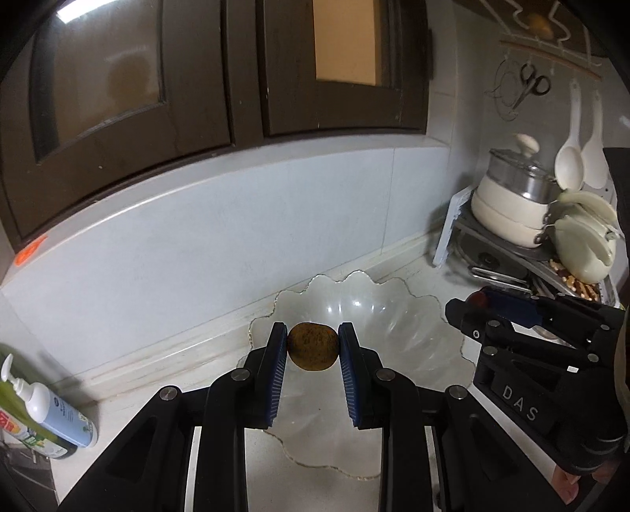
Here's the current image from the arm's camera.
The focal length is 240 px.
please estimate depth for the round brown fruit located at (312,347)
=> 0.109 meters
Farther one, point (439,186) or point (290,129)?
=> Point (439,186)
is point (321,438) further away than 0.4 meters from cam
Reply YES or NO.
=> NO
